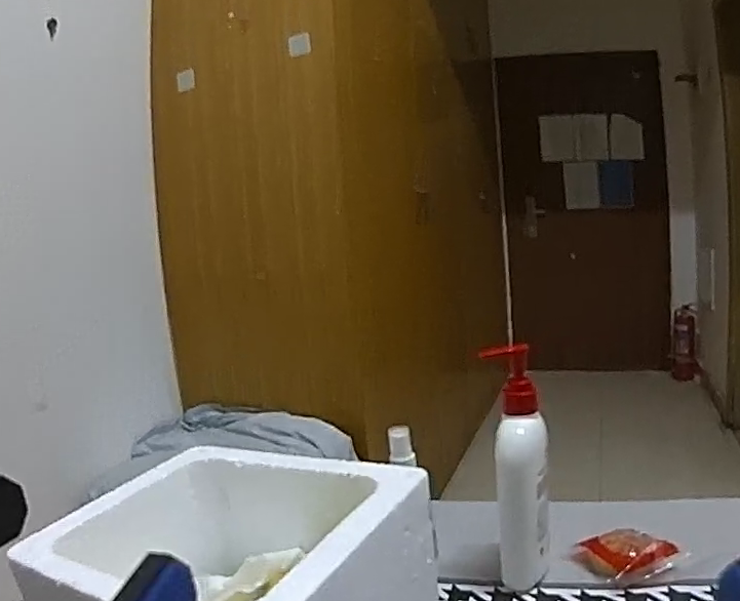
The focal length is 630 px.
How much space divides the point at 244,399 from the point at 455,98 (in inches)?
68.90

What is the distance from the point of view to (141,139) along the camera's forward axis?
1.692 meters

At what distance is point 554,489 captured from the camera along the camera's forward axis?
2243 millimetres

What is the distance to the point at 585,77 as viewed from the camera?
3.610 meters

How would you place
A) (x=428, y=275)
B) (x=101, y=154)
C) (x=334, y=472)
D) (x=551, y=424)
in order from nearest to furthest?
(x=334, y=472), (x=101, y=154), (x=428, y=275), (x=551, y=424)

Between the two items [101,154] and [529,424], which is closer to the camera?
[529,424]

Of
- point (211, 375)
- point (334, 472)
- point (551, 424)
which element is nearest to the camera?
point (334, 472)

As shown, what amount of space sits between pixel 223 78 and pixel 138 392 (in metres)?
0.882

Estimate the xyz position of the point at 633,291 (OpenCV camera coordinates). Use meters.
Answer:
(1.632, -0.080, 3.687)

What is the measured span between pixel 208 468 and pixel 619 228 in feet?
12.144

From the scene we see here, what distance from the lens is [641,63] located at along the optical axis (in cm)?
346.6

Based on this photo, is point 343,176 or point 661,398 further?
point 661,398

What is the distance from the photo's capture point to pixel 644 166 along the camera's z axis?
3.560 m

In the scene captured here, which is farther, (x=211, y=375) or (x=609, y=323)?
(x=609, y=323)

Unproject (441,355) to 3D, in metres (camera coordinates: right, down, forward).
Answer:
(0.278, 0.212, 2.427)

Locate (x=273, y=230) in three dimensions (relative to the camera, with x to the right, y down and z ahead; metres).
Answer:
(-0.254, -0.186, 1.639)

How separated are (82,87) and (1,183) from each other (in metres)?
0.372

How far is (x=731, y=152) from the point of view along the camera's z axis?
242.0 centimetres

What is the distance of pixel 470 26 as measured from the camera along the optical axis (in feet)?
10.351

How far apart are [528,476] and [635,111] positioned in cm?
367.1

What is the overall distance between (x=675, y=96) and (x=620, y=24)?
58.4 centimetres

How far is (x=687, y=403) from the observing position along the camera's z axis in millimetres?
3017

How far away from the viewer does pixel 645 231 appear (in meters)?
3.614
